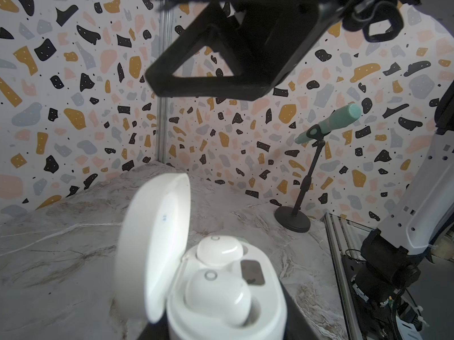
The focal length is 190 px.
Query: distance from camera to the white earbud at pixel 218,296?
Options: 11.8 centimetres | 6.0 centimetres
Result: 6.0 centimetres
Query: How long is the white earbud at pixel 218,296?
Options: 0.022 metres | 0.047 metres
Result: 0.022 metres
